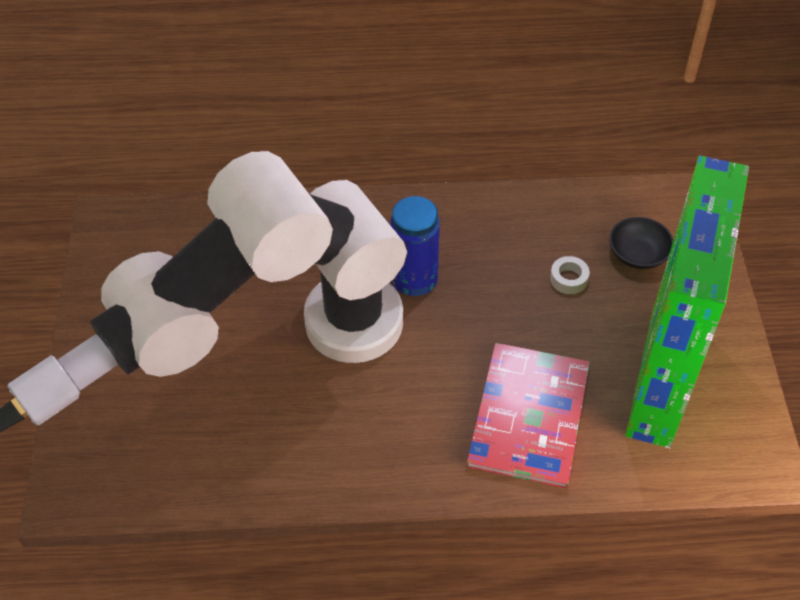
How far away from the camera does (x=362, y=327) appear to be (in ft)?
4.734

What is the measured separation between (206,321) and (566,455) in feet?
1.528

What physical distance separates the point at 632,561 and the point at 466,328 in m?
0.748

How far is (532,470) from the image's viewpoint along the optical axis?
53.20 inches

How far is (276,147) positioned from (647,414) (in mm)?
1506

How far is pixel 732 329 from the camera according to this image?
58.59 inches

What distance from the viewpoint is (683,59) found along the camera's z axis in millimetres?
2802

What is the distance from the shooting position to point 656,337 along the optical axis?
121.6cm

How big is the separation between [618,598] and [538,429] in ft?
2.352

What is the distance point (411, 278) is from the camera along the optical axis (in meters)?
1.488

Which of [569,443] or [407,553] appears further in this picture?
[407,553]

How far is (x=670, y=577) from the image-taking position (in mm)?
1986

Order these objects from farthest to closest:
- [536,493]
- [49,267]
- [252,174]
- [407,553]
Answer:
[49,267] > [407,553] > [536,493] > [252,174]

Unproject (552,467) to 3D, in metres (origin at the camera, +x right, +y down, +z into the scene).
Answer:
(0.186, 0.204, 1.354)

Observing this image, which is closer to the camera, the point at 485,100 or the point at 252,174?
the point at 252,174

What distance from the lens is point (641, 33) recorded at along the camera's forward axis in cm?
286.2

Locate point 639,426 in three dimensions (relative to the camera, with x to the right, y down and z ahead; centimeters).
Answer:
(29.4, 15.5, 136.3)
